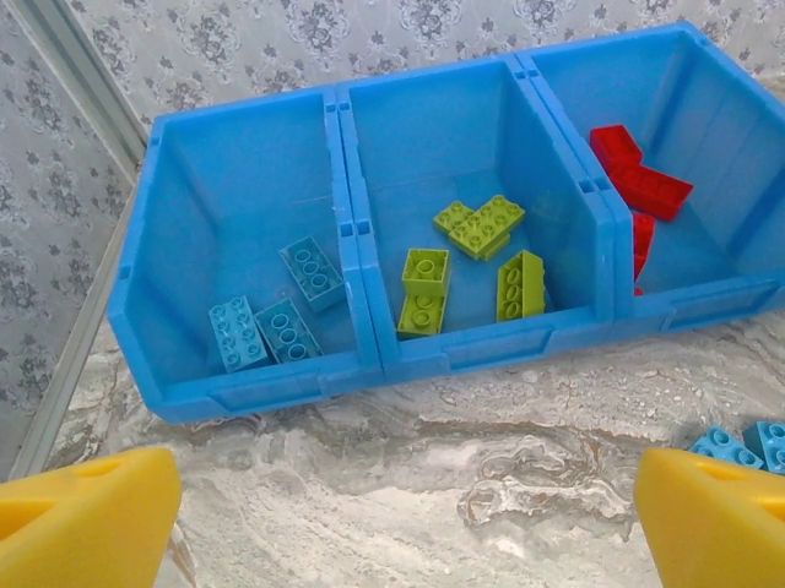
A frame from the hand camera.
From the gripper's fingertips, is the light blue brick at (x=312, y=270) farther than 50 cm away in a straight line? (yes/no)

No

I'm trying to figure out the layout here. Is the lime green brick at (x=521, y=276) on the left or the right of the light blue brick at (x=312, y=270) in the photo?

Right

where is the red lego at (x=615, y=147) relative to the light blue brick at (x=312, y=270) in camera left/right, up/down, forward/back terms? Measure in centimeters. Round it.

Right 28 cm, up 12 cm, forward 4 cm

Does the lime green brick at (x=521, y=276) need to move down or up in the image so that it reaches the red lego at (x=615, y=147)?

Up

